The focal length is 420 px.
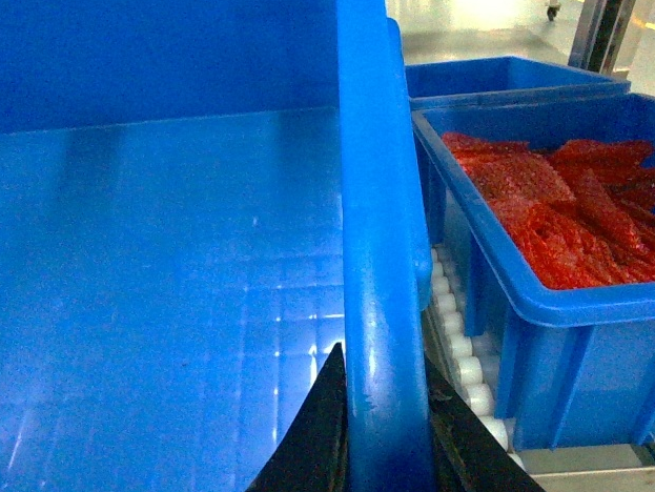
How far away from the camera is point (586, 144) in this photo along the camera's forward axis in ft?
1.911

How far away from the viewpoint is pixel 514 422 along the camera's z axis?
332mm

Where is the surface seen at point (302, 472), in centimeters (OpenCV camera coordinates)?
(-0.4, 3.5, 6.5)

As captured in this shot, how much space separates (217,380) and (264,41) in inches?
7.98

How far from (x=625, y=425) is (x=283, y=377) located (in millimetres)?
278

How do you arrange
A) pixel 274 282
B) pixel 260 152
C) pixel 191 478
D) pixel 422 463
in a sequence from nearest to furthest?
pixel 422 463
pixel 191 478
pixel 274 282
pixel 260 152

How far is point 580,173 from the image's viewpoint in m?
0.568

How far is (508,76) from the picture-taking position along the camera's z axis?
1038 mm

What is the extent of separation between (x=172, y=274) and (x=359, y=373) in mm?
225

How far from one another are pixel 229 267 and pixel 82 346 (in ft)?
0.331

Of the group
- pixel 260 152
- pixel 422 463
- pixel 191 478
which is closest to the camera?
pixel 422 463

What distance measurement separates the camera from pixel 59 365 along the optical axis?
0.255 m

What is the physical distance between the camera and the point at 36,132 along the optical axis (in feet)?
1.102

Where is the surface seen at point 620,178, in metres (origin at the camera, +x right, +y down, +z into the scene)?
(0.404, -0.094, 0.572)

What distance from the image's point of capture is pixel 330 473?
0.221ft

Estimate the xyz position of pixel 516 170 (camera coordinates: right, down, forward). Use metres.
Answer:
(0.257, -0.103, 0.570)

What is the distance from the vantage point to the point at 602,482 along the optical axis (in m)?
0.300

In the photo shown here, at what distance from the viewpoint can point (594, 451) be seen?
33.0 centimetres

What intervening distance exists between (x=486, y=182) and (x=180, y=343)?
1.485 ft

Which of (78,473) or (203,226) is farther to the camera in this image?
(203,226)

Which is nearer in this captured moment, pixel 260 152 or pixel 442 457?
pixel 442 457

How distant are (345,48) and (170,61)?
0.632 ft

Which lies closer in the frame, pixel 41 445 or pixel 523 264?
pixel 41 445
